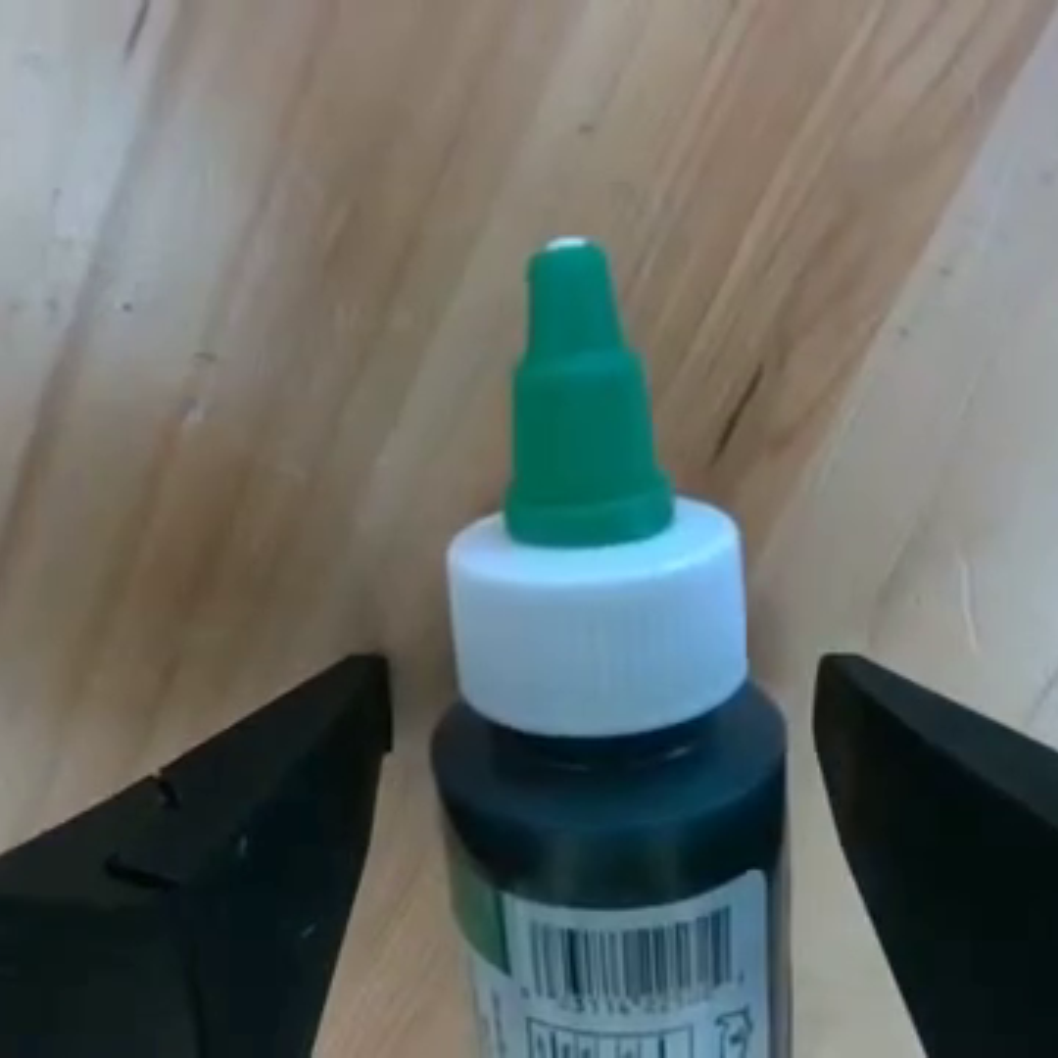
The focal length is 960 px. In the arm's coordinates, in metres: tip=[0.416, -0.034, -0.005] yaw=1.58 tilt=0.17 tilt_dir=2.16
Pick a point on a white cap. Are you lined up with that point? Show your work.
White cap: at (601, 630)
Spot straight below the gripper: (605, 704)
Error right in the image ~ -0.007 m
Error up in the image ~ 0.019 m
Image right, in the arm's axes = (cos(yaw), sin(yaw)) = (cos(1.58), sin(1.58)) = (-0.009, 1.000)
Image up, in the arm's axes = (-sin(yaw), cos(yaw)) = (-1.000, -0.009)
Move = error right * image right + error up * image up = -0.007 * (-0.009, 1.000) + 0.019 * (-1.000, -0.009) = (-0.019, -0.007) m
Goal = tip + move = (0.416, -0.034) + (-0.019, -0.007) = (0.397, -0.041) m
Distance to move = sqrt((-0.019)**2 + (-0.007)**2) = 0.02025 m
Lined up (within 0.02 m)? 0.02025 >= 0.02, so no
